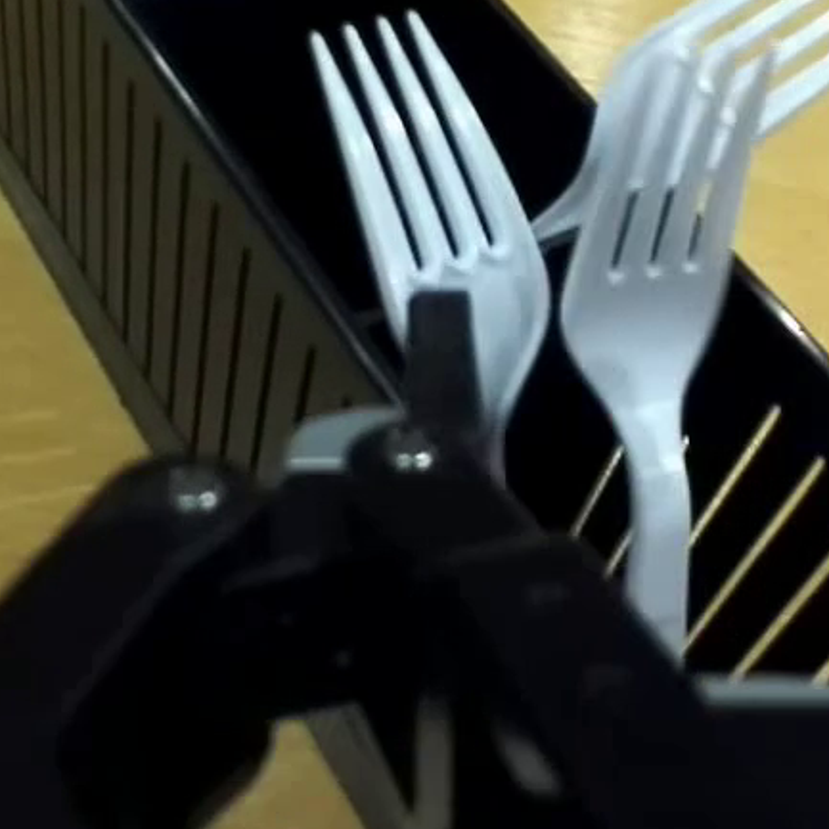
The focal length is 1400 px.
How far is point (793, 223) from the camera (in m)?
0.40
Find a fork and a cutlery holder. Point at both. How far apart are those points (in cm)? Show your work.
Fork: pixel (649, 259), depth: about 21.6 cm
Cutlery holder: pixel (138, 92), depth: about 22.7 cm
Offset in the image plane: about 8.5 cm
Depth offset = 22.7 - 21.6 = 1.1 cm
Distance = sqrt(offset in the image plane^2 + depth offset^2) = sqrt(8.5^2 + 1.1^2) = 8.6 cm
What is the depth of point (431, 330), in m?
0.15
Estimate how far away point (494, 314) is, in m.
0.20
